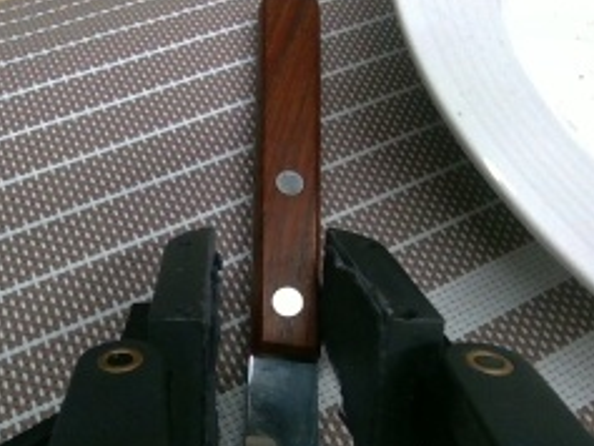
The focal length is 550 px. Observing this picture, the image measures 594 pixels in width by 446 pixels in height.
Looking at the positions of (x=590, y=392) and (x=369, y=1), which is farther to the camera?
(x=369, y=1)

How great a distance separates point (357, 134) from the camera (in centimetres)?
13.9

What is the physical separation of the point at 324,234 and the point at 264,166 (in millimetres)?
17

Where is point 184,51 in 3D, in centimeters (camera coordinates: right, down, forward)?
(-3.0, -4.6, 14.3)

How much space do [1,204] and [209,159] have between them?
4.8 centimetres

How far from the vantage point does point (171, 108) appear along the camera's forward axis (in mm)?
133

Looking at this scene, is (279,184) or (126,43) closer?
(279,184)

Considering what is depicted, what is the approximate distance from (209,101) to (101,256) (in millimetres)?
49

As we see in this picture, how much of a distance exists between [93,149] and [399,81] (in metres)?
0.08

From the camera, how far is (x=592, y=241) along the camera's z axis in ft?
0.30

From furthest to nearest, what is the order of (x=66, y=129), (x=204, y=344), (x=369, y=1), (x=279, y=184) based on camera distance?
(x=369, y=1)
(x=66, y=129)
(x=279, y=184)
(x=204, y=344)

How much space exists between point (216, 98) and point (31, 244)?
0.189ft

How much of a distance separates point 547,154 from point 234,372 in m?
0.07

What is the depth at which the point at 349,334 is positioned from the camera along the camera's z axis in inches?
3.24

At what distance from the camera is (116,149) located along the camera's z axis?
12.5 centimetres

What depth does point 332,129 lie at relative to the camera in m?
0.14

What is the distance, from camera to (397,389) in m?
0.07

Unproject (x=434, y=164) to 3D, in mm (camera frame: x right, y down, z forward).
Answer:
(33, -14, 139)

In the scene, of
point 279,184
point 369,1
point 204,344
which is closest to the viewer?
point 204,344

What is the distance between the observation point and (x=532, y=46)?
0.15 metres

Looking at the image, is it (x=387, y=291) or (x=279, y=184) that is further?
(x=279, y=184)

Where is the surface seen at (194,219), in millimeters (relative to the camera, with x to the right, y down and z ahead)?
(-23, -1, 120)

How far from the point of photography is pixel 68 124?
0.13m
